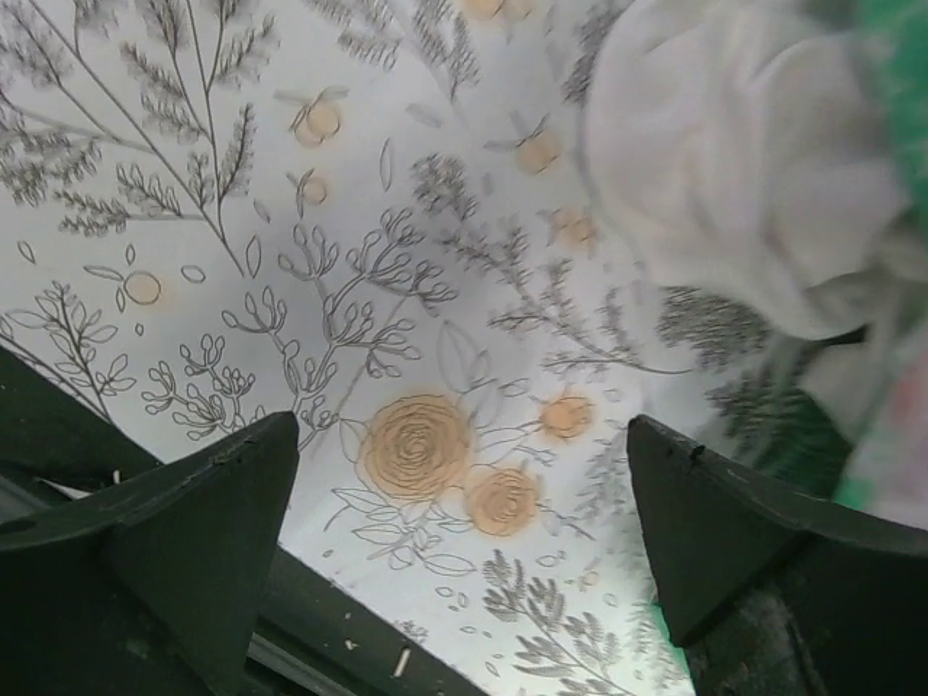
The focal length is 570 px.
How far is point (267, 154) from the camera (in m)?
0.16
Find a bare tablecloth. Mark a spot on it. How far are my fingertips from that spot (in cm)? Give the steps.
Where the fingertips would meet: at (458, 426), depth ~ 14.9 cm
Bare tablecloth: at (461, 424), depth ~ 19.4 cm
Forward = object depth - fingertip depth = 19.4 - 14.9 = 4.5 cm
Right of the fingertips ~ 0.0 cm
Down from the fingertips ~ 0.5 cm
Straight-line distance = sqrt(forward**2 + right**2 + down**2) = sqrt(4.5**2 + 0.0**2 + 0.5**2) = 4.5 cm
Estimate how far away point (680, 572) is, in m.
0.11
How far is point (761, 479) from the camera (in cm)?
9.8
